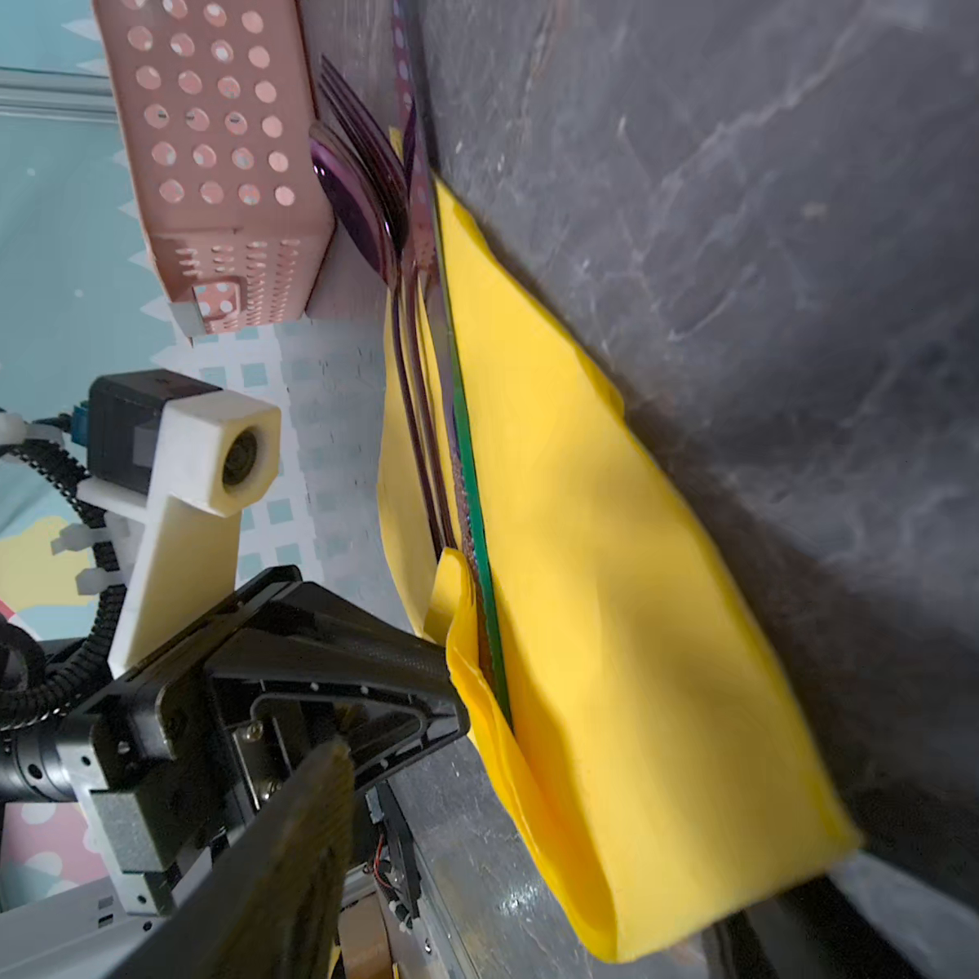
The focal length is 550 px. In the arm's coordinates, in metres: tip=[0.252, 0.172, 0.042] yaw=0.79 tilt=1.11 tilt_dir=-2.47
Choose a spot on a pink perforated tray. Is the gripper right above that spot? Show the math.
Pink perforated tray: pixel (213, 93)
Going straight down, the gripper lands at: (626, 728)
Gap right in the image ≈ -0.253 m
Gap up in the image ≈ 0.142 m
Image right, in the arm's axes = (cos(yaw), sin(yaw)) = (cos(0.79), sin(0.79)) = (0.704, 0.710)
Image up, in the arm's axes = (-sin(yaw), cos(yaw)) = (-0.710, 0.704)
Move = gap right * image right + gap up * image up = -0.253 * (0.704, 0.710) + 0.142 * (-0.710, 0.704) = (-0.279, -0.080) m
New position = tip + move = (0.252, 0.172) + (-0.279, -0.080) = (-0.027, 0.092) m
Length of the move = sqrt((-0.279)^2 + (-0.080)^2) = 0.290 m
Lined up (within 0.02 m)? 0.290 >= 0.02, so no
